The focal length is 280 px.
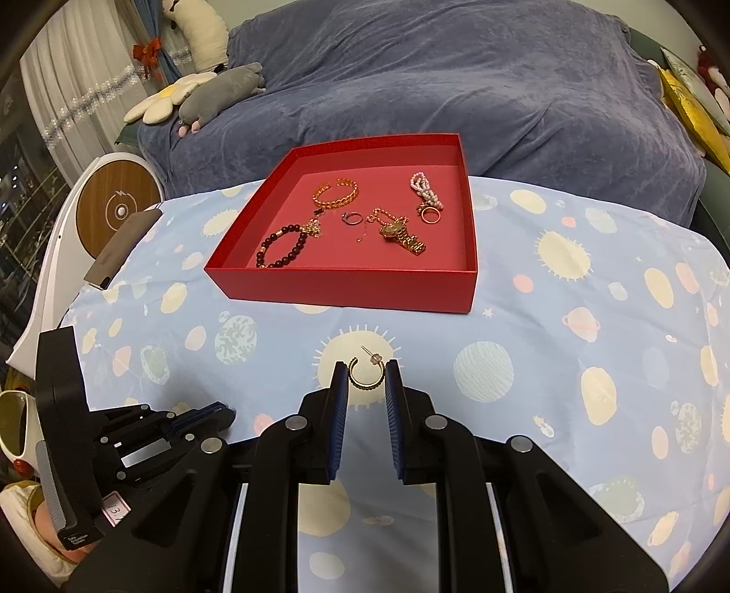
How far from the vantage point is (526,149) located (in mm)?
572

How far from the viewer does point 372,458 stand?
165 mm

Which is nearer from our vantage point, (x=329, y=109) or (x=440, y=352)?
(x=440, y=352)

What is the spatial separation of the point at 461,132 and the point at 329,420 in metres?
0.748

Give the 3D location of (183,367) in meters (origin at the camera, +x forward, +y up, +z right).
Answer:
(0.232, -0.071, -0.181)

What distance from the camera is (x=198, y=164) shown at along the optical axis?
0.886m

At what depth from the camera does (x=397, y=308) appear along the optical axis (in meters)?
0.224

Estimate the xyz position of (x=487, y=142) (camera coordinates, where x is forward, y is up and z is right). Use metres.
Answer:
(0.599, 0.399, 0.317)

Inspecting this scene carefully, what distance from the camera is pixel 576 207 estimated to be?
0.266m

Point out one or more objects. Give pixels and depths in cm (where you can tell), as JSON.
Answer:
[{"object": "round wooden charger", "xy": [113, 208]}, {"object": "dark bead bracelet", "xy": [280, 253]}, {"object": "gold bangle", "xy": [336, 194]}, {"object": "brown case", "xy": [120, 247]}, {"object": "blue-grey blanket", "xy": [456, 91], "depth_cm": 57.9}, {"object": "gold hoop earring", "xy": [365, 376]}]

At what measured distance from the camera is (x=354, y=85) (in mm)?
725

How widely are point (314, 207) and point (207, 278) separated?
161 millimetres

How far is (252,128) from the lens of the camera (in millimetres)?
759

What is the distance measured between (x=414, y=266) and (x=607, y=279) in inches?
7.97

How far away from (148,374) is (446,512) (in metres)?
0.321

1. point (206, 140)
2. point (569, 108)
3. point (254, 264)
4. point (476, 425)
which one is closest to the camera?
point (476, 425)

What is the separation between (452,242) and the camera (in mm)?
258

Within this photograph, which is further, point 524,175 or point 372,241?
point 524,175
